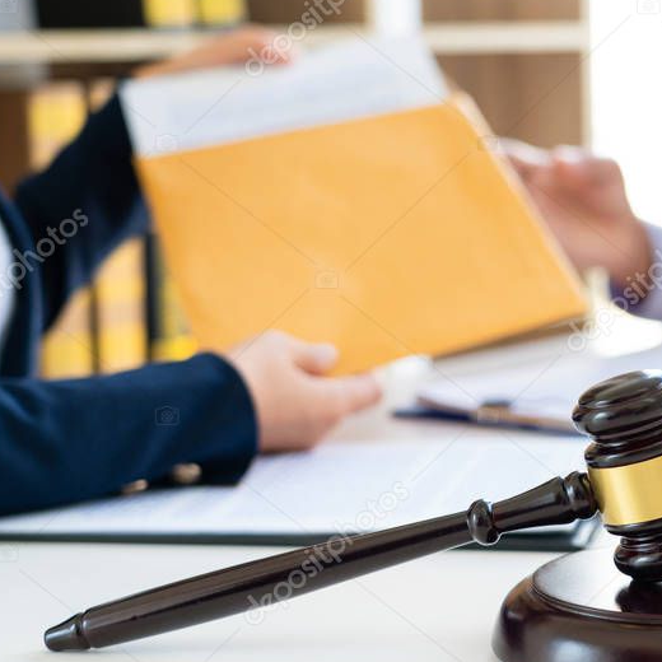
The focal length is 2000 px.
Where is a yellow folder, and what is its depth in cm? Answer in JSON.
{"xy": [359, 237], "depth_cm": 107.5}
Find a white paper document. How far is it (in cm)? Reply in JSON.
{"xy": [316, 492], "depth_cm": 89.2}
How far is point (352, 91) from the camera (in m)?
1.129
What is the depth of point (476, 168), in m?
1.115
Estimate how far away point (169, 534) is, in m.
0.840
